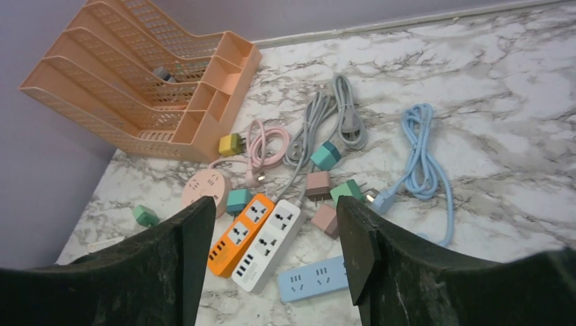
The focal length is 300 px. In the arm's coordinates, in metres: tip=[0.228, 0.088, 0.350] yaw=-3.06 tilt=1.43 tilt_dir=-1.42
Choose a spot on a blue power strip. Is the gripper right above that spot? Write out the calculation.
Blue power strip: pixel (316, 278)
Where the gripper would land: (377, 289)
Gap right in the picture ≈ -0.082 m
Gap up in the picture ≈ 0.018 m
Picture right, in the arm's axes = (cos(yaw), sin(yaw)) = (cos(-3.06), sin(-3.06)) = (-0.997, -0.082)
Picture up, in the arm's axes = (-sin(yaw), cos(yaw)) = (0.082, -0.997)
Move = gap right × picture right + gap up × picture up = -0.082 × (-0.997, -0.082) + 0.018 × (0.082, -0.997) = (0.083, -0.011) m
Goal = tip + move = (0.228, 0.088) + (0.083, -0.011) = (0.311, 0.077) m
Length of the move = √(0.083² + (-0.011)²) = 0.084 m
Lined up (within 0.02 m)? 0.084 ≥ 0.02, so no
